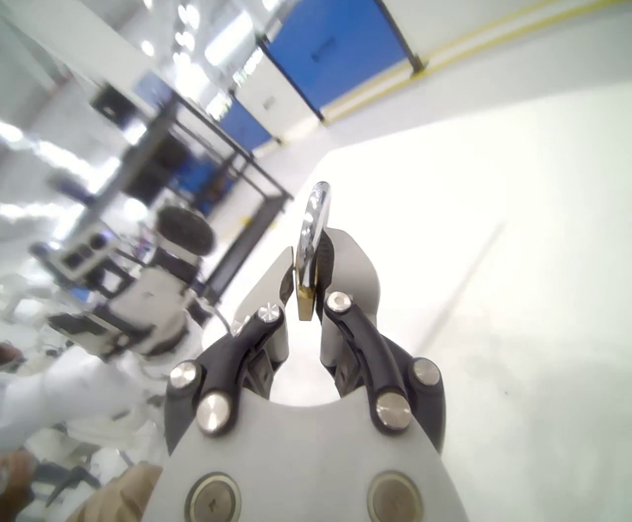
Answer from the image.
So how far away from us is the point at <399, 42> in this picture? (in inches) Somewhere near 71.1 in.
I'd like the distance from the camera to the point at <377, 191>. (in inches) It's about 15.5 in away.
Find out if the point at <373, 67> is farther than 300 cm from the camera no
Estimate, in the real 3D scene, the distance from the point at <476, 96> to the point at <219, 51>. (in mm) It's about 3708 mm.
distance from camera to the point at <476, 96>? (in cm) Roughly 125.6 cm.
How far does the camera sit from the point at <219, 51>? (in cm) Roughly 332.7 cm.
